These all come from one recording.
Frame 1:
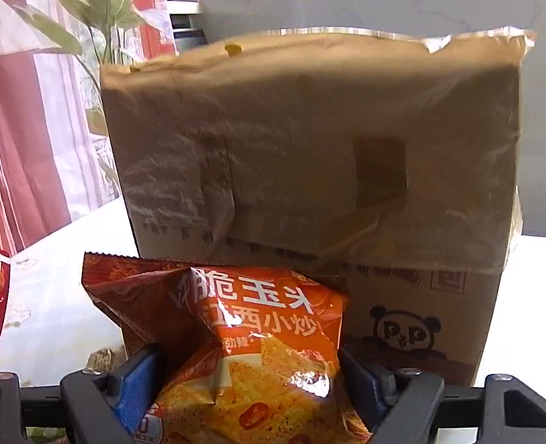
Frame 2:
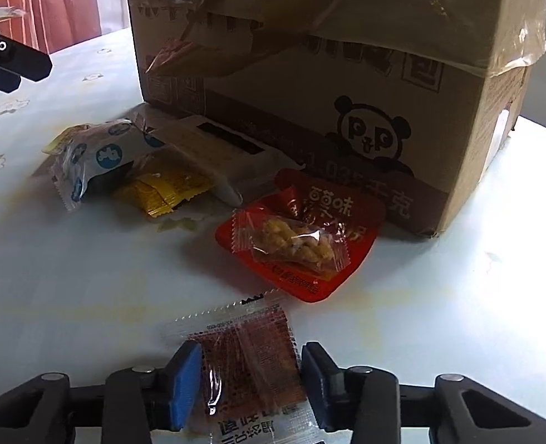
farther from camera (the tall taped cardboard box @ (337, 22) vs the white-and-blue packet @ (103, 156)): the white-and-blue packet
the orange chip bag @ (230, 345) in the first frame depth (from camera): 11 cm
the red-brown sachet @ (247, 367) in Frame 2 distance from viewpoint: 12 cm
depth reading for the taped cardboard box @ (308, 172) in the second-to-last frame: 23 cm
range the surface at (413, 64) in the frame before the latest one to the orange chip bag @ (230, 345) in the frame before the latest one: 15 cm
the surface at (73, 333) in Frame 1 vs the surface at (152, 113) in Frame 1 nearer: the surface at (152, 113) in Frame 1
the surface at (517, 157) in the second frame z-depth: 31 cm
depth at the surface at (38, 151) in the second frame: 31 cm
